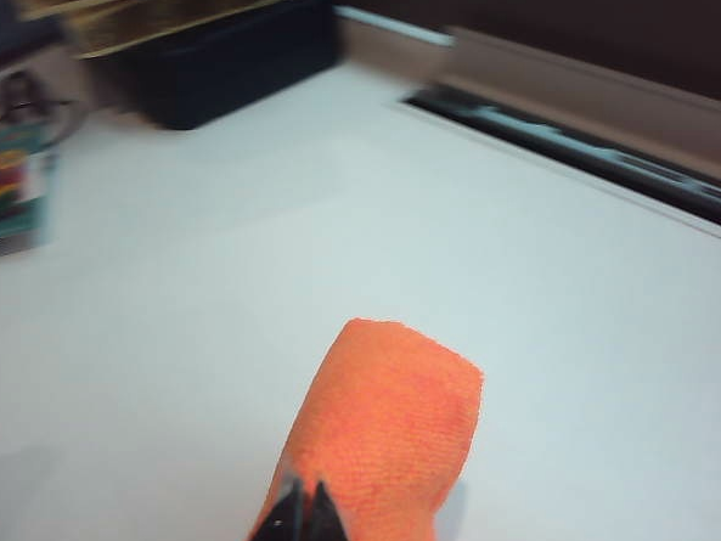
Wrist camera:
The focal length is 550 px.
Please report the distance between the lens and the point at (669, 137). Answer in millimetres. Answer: 555
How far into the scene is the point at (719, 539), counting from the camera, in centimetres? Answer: 30.8
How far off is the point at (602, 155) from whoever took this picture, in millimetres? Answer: 560
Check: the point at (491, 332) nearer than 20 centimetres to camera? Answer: no
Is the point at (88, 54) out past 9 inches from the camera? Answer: yes
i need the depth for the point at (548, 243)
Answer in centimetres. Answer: 47.8
